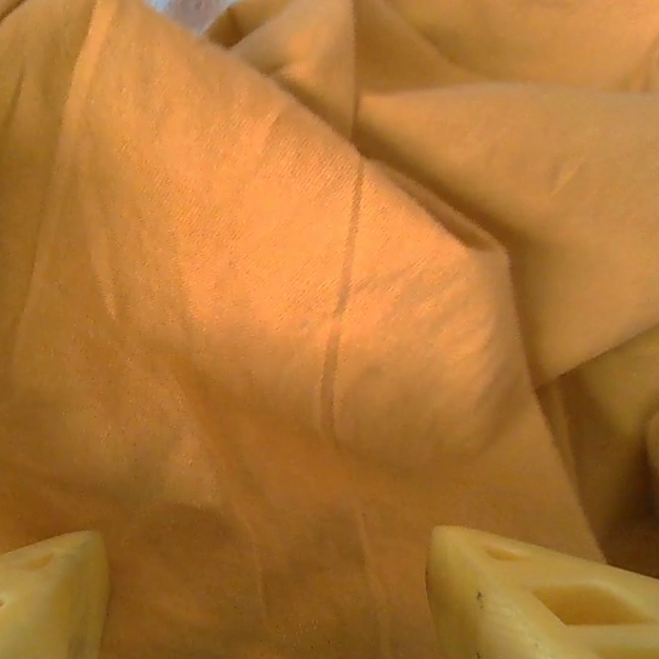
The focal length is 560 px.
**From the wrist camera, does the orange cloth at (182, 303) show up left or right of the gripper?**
left

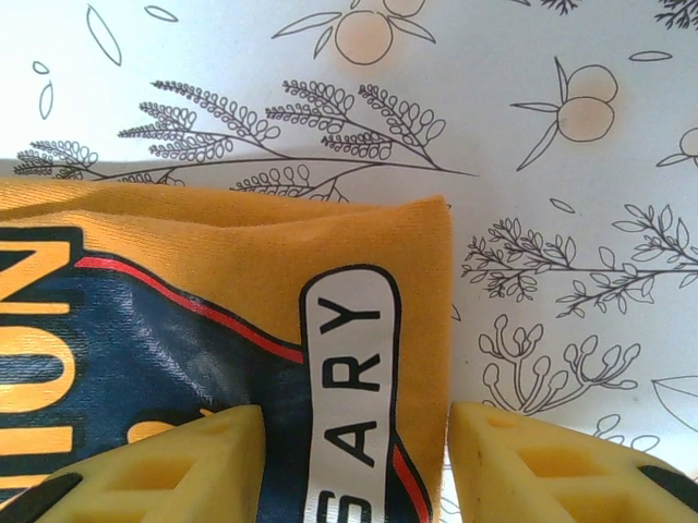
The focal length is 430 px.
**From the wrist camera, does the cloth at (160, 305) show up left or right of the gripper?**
left

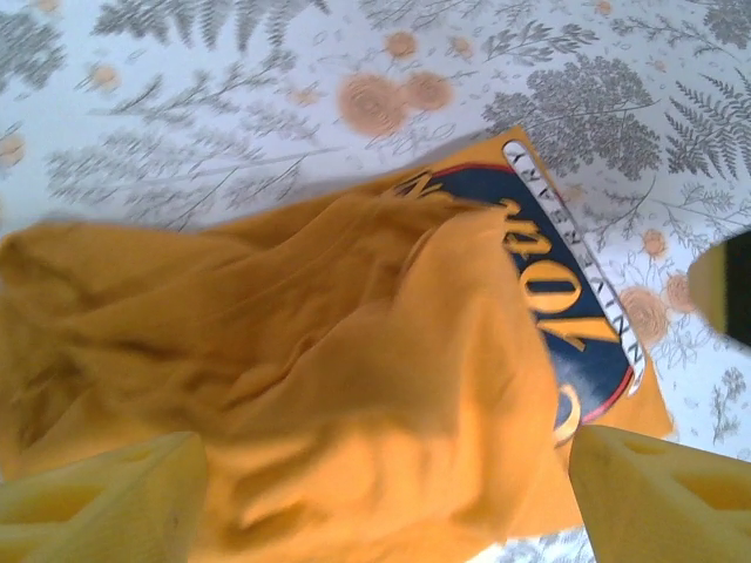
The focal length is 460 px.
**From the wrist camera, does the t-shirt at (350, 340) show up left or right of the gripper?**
left

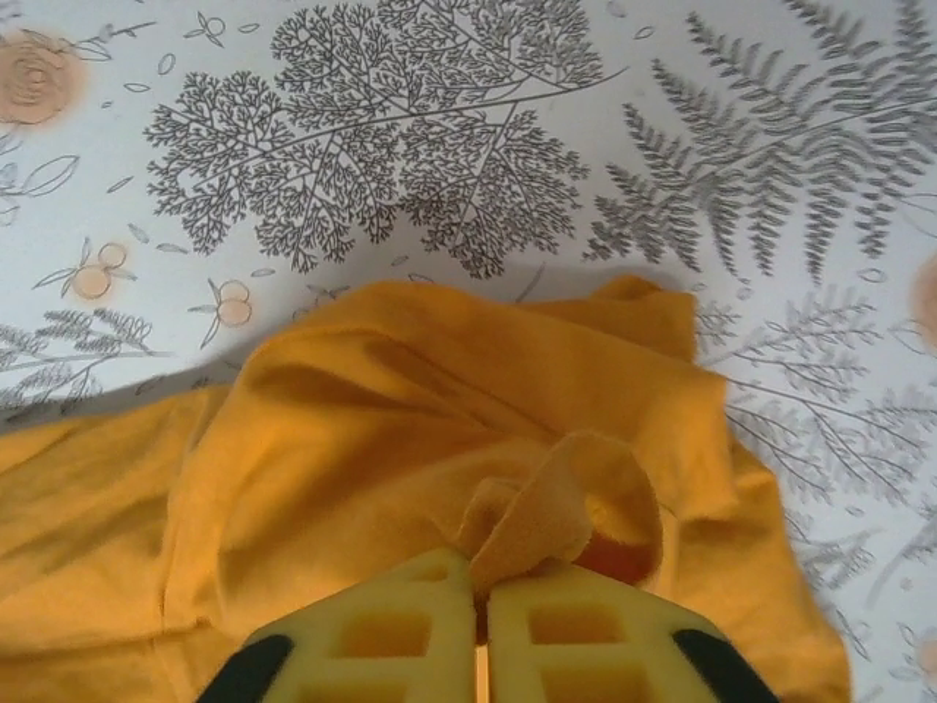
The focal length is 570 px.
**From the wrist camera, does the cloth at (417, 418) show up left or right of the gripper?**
left

